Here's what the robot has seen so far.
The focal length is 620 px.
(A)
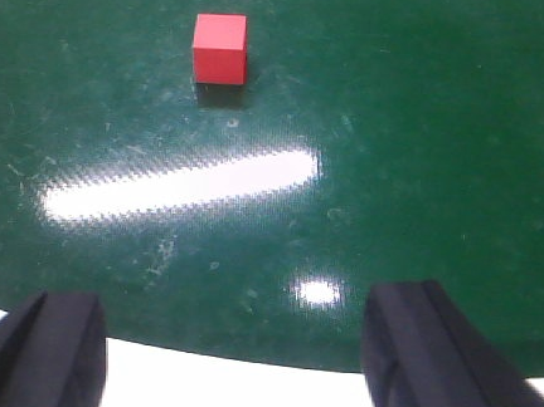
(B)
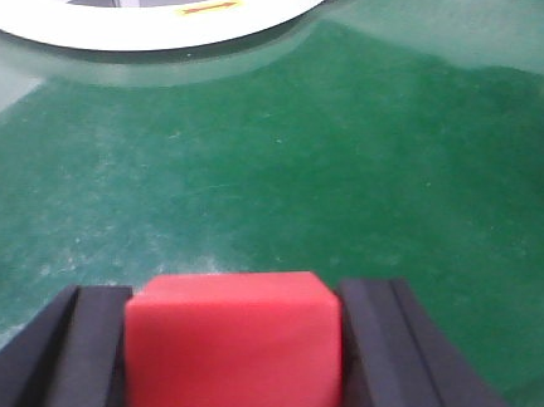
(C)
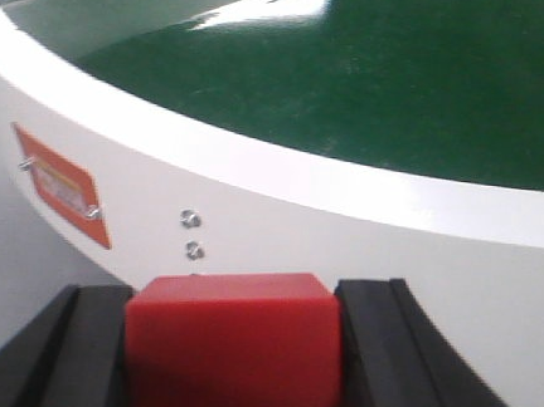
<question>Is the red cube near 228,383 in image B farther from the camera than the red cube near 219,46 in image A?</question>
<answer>nope</answer>
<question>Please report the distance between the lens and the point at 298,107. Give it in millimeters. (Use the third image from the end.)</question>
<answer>roughly 427 millimetres</answer>
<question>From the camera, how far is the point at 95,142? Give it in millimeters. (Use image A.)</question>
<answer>roughly 404 millimetres</answer>
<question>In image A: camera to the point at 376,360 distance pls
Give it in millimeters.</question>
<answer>roughly 106 millimetres</answer>
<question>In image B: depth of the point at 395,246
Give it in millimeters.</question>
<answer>roughly 484 millimetres</answer>
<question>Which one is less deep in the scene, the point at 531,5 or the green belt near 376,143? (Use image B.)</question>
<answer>the green belt near 376,143</answer>
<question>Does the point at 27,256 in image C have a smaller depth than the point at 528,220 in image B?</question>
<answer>nope</answer>
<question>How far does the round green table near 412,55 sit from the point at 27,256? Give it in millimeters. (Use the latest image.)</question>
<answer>roughly 1204 millimetres</answer>
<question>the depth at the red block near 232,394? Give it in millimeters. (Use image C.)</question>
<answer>roughly 99 millimetres</answer>
